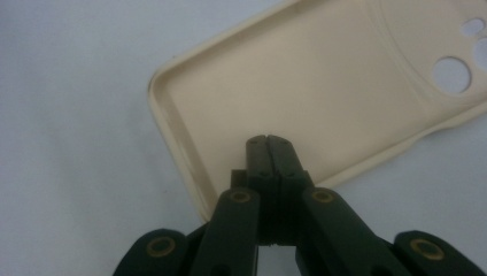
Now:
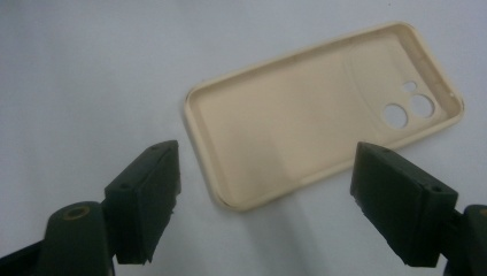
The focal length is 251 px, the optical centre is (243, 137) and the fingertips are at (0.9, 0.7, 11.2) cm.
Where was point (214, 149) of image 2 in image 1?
[197, 149]
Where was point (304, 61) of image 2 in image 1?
[312, 10]
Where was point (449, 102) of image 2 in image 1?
out of view
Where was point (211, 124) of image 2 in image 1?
[189, 117]
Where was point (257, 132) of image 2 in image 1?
[252, 121]
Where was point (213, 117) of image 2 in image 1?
[190, 108]
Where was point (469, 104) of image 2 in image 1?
out of view
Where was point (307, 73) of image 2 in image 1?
[316, 27]
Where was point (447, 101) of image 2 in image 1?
out of view
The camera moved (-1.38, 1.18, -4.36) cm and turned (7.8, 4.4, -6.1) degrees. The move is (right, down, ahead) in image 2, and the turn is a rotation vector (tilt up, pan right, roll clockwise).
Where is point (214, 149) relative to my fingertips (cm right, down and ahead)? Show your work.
In image 1: (197, 149)
Lens distortion: small
Without the rotation = (197, 149) rotated by (-7.8, -4.4, 6.1) degrees = (173, 178)
Disparity in x = 173 - 214 = -41 px
Pixels from centre = 173 - 243 = -70 px
Depth = (focal length * move right - pixels from centre * move ahead) / disparity = (251 * (-1.38) - (-70) * (-4.36)) / (-41) = (-346.38 - 305.2) / (-41) = -651.58 / (-41) = 15.9 cm
Right of the camera = (x - centre x) * depth / focal length = (214 - 243) * 15.9 / 251 = -1.8 cm
Down from the camera = (y - centre y) * depth / focal length = (149 - 137) * 15.9 / 251 = 0.8 cm
From the fingertips = (right, down, depth) - fingertips = (-1.8, 0.8, 15.9) - (0.9, 0.7, 11.2) = (-2.7, 0.1, 4.7) cm
Is that point where the fingertips would close? no
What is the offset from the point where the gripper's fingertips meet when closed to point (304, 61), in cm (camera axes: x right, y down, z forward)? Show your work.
In image 1: (312, 10)
Lens distortion: small
Without the rotation = (312, 10) rotated by (-7.8, -4.4, 6.1) degrees = (299, 59)
Disparity in x = 299 - 304 = -5 px, too small to triangulate
Depth ~ 17.5 cm
Right of the camera = (x - centre x) * depth / focal length = (304 - 243) * 17.5 / 251 = 4.3 cm
Down from the camera = (y - centre y) * depth / focal length = (61 - 137) * 17.5 / 251 = -5.3 cm
From the fingertips = (right, down, depth) - fingertips = (4.3, -5.3, 17.5) - (0.9, 0.7, 11.2) = (3.4, -6.0, 6.3) cm
Is that point where the fingertips would close? no
